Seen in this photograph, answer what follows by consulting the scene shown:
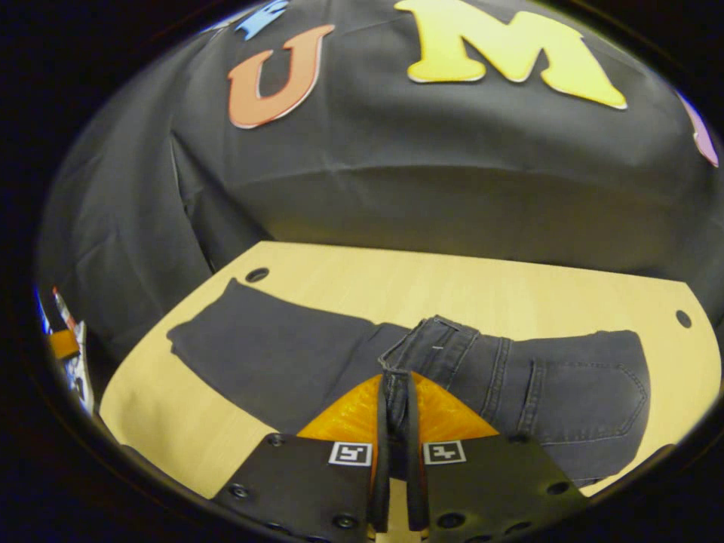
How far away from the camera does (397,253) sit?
0.47 metres

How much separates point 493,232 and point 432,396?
346 millimetres

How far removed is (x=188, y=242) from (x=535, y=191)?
0.91 meters

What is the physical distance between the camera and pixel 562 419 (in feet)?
0.34

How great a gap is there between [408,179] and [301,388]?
1.207ft

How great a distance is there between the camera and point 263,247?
616 millimetres

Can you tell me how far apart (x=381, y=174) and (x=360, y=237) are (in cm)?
16.2

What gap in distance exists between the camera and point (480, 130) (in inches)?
10.18

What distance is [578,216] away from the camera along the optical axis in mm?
255

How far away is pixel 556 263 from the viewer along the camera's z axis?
331 mm

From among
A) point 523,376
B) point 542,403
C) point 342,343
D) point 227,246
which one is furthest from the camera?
point 227,246

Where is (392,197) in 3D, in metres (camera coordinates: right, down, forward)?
(0.050, -0.147, 0.402)

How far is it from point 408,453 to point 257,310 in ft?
1.12

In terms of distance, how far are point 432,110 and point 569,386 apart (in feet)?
1.38

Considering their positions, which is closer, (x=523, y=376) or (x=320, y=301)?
(x=523, y=376)

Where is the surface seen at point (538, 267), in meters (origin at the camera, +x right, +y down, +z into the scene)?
(0.309, -0.011, 0.344)

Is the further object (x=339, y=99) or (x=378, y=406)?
(x=339, y=99)

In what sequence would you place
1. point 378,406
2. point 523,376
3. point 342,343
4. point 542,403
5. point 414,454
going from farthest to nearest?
point 342,343 > point 523,376 > point 542,403 > point 378,406 > point 414,454

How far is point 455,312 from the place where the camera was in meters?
0.30

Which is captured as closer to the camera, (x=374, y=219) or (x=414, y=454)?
(x=414, y=454)

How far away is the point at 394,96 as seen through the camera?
284mm

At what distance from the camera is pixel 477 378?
166mm

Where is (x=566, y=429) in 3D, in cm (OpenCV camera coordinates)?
(15.3, 14.1, 9.4)
